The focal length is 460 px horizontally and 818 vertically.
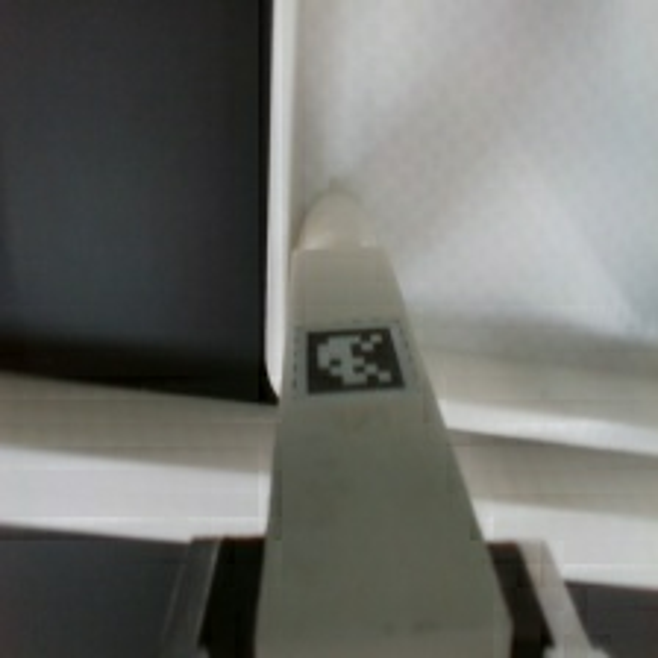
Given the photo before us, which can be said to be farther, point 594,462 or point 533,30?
point 594,462

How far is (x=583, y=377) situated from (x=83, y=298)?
0.678 feet

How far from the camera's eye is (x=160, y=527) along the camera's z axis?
186mm

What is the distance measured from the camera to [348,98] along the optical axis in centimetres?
17.1

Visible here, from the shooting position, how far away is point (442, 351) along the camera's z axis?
0.195 metres

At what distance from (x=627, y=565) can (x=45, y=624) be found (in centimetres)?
27.0

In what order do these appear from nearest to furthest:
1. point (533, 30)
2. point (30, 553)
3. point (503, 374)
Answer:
point (533, 30), point (503, 374), point (30, 553)

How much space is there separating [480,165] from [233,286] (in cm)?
10.1

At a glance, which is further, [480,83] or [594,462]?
[594,462]

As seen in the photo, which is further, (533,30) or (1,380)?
(1,380)

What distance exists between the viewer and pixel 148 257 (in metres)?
0.187

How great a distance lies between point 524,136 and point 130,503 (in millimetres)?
172

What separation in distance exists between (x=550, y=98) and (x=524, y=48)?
0.015 meters

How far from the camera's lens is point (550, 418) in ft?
0.577

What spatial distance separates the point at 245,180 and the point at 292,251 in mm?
33

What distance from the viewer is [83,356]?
19.6 centimetres

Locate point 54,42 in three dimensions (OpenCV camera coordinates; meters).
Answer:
(-0.100, -0.057, 0.167)

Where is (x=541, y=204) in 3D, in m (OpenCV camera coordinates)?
(0.082, -0.026, 0.182)

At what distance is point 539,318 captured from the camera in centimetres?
19.4

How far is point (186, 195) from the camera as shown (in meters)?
0.181

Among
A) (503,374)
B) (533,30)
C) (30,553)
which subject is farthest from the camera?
(30,553)

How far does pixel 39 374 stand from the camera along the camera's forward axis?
0.198 m

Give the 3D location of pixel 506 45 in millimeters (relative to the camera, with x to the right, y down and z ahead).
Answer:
(62, -56, 168)
